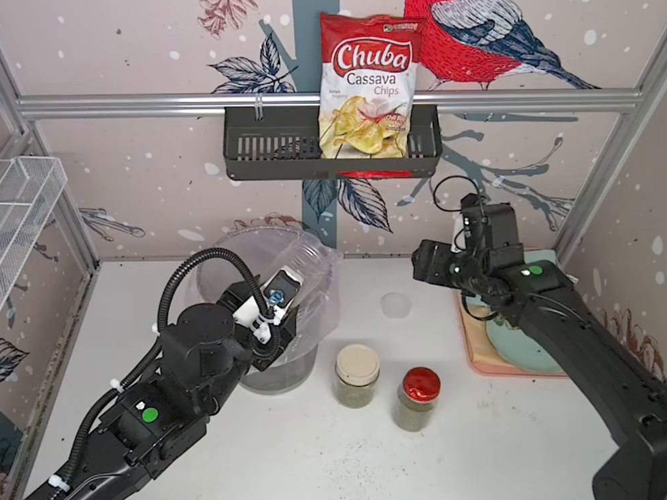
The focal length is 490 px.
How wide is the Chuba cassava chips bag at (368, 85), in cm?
16.9
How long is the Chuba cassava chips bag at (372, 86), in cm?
24.8
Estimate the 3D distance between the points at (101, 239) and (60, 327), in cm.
24.2
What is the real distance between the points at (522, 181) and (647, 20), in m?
0.358
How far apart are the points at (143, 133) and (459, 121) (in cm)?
66.3
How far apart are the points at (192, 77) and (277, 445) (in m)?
0.721
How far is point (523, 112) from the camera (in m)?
1.005
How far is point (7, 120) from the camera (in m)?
0.955
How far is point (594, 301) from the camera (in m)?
1.160
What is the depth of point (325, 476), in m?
0.887
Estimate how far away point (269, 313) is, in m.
0.534
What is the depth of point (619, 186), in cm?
105.7
